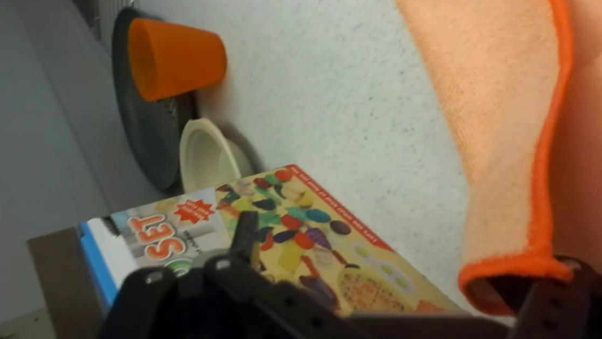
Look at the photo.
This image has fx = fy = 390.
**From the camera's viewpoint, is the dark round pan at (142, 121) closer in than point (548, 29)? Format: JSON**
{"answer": false}

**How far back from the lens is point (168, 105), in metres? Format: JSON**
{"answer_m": 0.549}

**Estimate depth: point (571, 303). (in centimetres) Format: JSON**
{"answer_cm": 9.2}

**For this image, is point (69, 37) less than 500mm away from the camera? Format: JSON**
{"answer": false}

